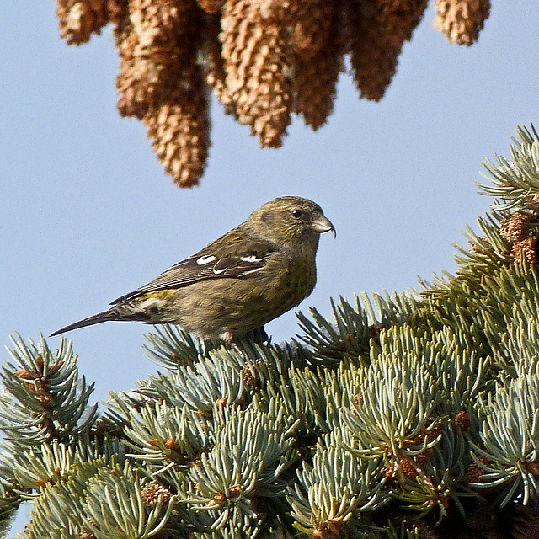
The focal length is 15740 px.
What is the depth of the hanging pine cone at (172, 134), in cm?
763.9
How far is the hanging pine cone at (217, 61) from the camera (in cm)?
730.7
